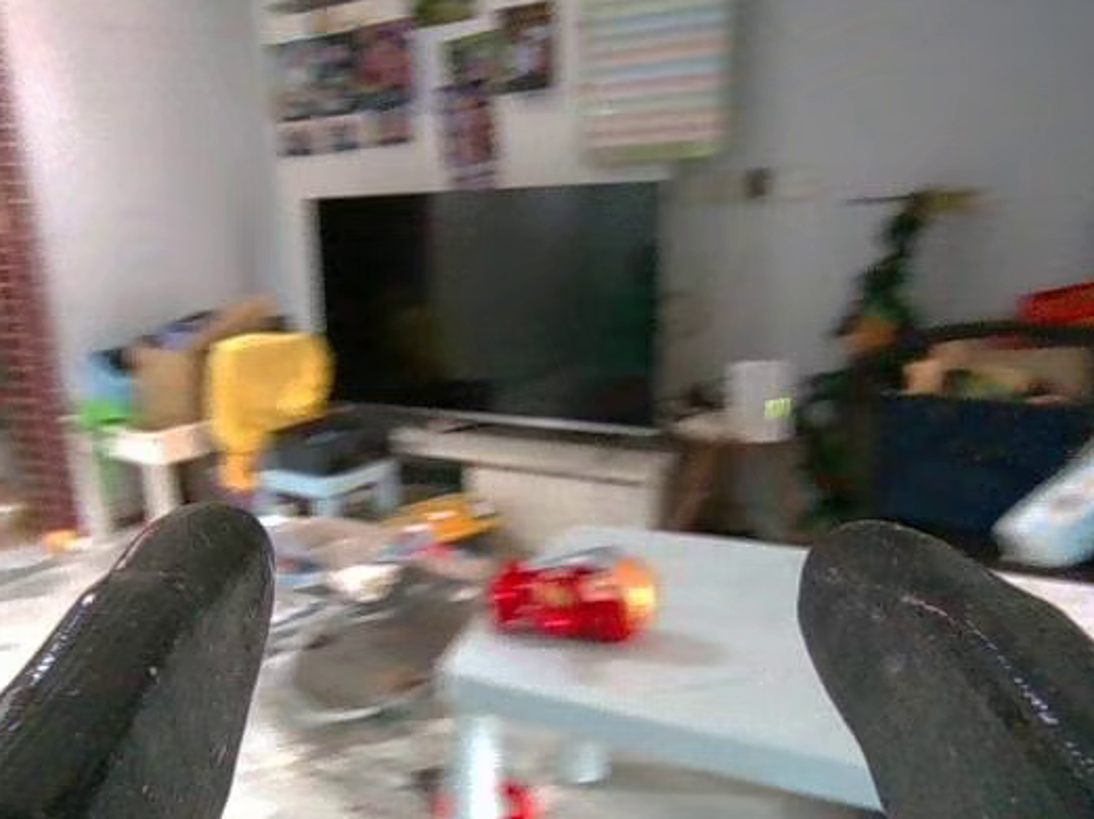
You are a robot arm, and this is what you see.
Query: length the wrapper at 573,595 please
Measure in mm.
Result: Around 199mm
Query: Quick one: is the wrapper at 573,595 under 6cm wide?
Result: Nope
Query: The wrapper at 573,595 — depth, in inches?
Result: Around 39.3in
